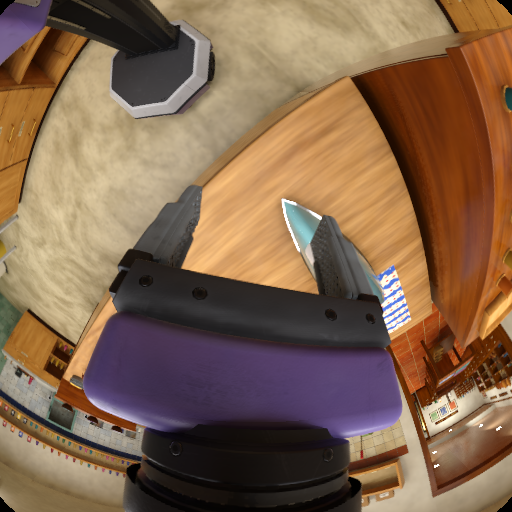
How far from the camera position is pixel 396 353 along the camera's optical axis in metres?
2.724

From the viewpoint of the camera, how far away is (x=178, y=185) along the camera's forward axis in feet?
3.722

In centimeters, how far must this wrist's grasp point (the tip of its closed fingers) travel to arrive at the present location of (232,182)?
16.7

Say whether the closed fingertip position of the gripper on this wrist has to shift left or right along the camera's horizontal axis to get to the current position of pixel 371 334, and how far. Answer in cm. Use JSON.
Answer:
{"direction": "right", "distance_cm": 3.7}

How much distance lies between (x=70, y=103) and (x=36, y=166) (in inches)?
23.64

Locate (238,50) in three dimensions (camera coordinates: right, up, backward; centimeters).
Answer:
(-8.8, 103.8, -71.0)

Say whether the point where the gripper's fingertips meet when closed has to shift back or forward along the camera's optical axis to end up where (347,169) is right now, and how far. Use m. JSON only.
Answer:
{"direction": "forward", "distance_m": 0.134}

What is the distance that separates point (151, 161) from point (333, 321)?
1284 millimetres

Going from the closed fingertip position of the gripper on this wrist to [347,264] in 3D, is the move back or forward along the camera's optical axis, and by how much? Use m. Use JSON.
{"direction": "back", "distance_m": 0.043}

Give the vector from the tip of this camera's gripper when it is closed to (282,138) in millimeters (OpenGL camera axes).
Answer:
(33, 132, -108)

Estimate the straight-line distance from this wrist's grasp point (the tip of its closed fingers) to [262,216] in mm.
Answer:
180

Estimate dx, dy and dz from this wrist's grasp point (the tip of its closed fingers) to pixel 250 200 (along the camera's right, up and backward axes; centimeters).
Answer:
(-1.1, 5.4, -16.0)

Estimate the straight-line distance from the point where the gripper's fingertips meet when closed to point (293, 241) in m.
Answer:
0.215

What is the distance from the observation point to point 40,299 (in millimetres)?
1703

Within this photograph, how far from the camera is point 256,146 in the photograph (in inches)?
10.41

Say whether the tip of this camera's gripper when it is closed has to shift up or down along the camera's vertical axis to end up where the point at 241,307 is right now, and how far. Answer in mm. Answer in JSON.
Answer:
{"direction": "down", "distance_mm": 44}

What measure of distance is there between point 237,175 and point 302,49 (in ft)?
3.527

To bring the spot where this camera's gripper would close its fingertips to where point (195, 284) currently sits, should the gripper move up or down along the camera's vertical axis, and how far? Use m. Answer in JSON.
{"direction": "down", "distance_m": 0.038}

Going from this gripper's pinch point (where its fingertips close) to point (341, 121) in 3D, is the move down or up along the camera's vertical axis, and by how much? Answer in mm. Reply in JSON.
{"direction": "up", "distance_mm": 162}

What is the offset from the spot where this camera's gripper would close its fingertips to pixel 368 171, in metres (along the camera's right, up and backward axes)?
(0.175, 0.105, -0.135)
